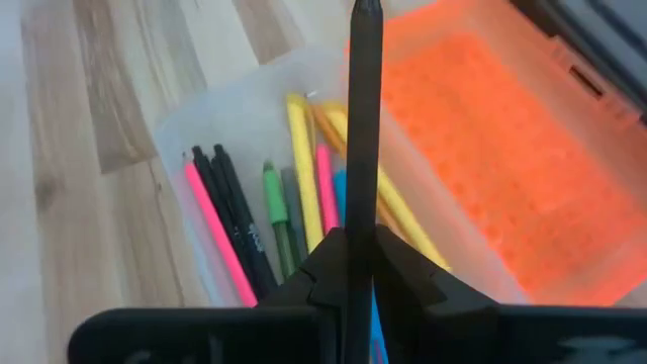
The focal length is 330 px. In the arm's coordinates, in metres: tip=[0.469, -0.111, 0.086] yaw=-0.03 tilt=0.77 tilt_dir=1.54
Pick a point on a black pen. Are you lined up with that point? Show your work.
Black pen: at (365, 120)
Spot straight below the gripper: (356, 240)
Gap right in the image ≈ 0.001 m
Gap up in the image ≈ 0.028 m
Image right, in the arm's axes = (cos(yaw), sin(yaw)) = (cos(-0.03), sin(-0.03)) = (1.000, -0.030)
Image up, in the arm's axes = (-sin(yaw), cos(yaw)) = (0.030, 1.000)
Move = gap right × image right + gap up × image up = 0.001 × (1.000, -0.030) + 0.028 × (0.030, 1.000) = (0.002, 0.028) m
Target = tip + move = (0.469, -0.111) + (0.002, 0.028) = (0.471, -0.083) m
Distance to move = √(0.002² + 0.028²) = 0.028 m
Lined up (within 0.02 m)? 0.028 ≥ 0.02, so no
